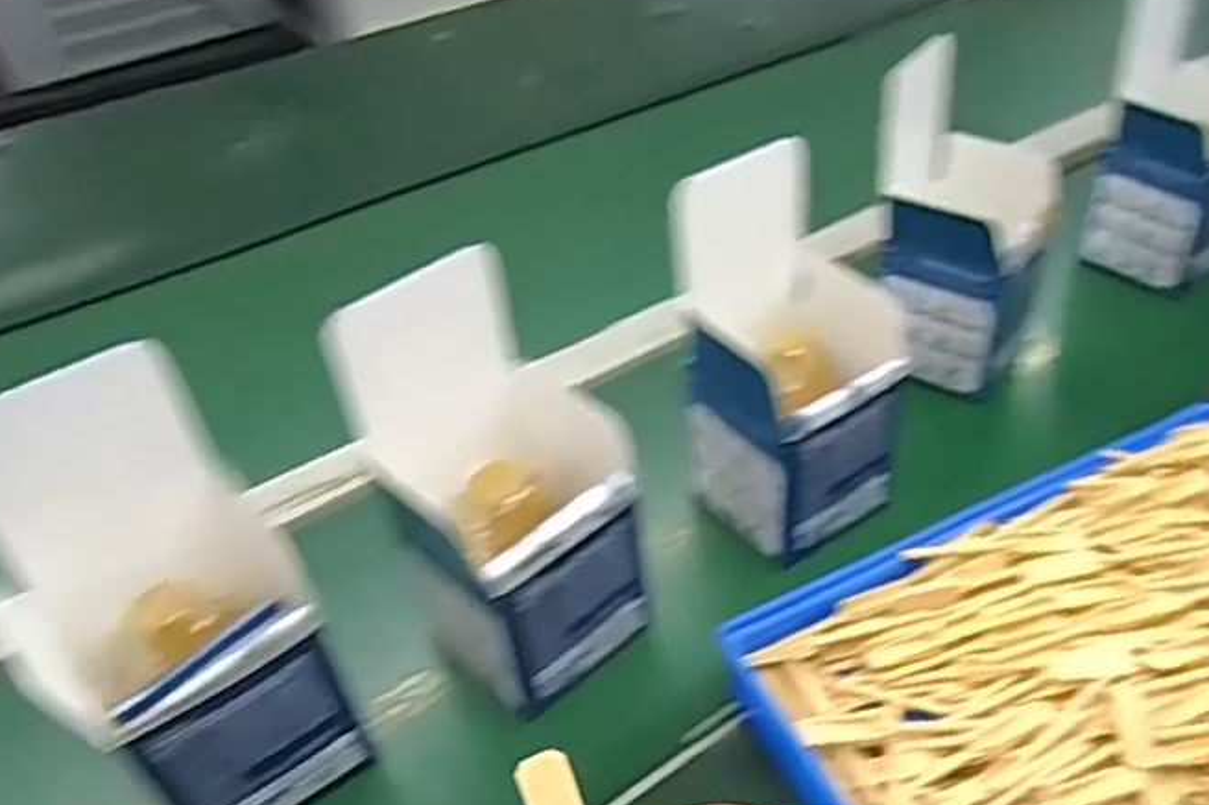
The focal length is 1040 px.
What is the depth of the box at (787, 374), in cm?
52.5
